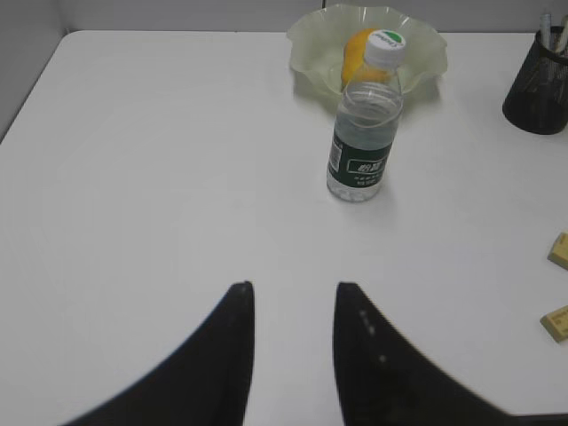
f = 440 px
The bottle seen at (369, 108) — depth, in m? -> 0.372m from the camera.
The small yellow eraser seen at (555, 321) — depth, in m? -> 0.363m from the camera.
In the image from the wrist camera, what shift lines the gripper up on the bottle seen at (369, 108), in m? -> Move 0.068m right and 0.012m up.
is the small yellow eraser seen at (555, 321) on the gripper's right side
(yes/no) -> yes
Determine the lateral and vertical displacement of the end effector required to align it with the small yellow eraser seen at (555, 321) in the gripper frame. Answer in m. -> Go 0.219m right and 0.150m down.
